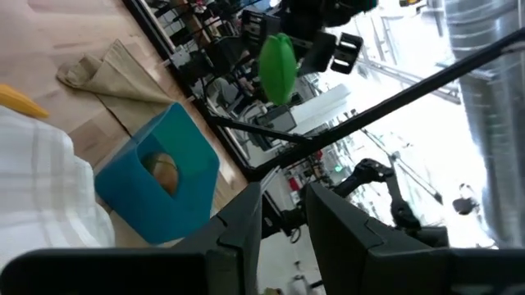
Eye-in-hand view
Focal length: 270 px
Q1. In the camera's view, would moving the gripper a little to the right bring it sideways nearer to the brown round toy fruit at pixel (157, 161)?
A1. no

Q2. To centre the white cloth at pixel (53, 217) by extending the frame, which side should I extend, left or right?
A2. left

Q3. Taking min over x of the image's centre point and the brown round toy fruit at pixel (157, 161), which would be picked, the centre or the object?
A3. the object

